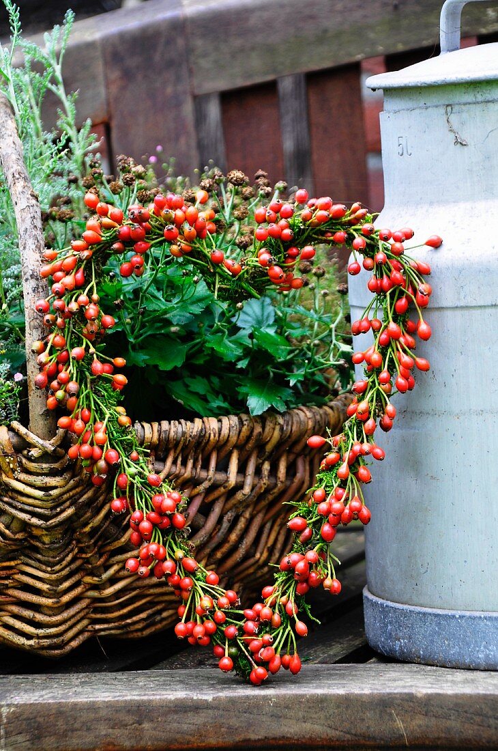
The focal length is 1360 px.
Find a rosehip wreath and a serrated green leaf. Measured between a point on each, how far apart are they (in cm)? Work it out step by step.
Rosehip wreath: pixel (128, 459), depth ≈ 95.8 cm
Serrated green leaf: pixel (160, 353), depth ≈ 104.7 cm
Offset across the image ≈ 7.8 cm
Depth offset = 104.7 − 95.8 = 8.9 cm
Distance = √(offset across the image² + depth offset²) = √(7.8² + 8.9²) = 11.8 cm
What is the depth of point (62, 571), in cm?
98.9
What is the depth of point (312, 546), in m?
0.958
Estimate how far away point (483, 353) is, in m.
0.966
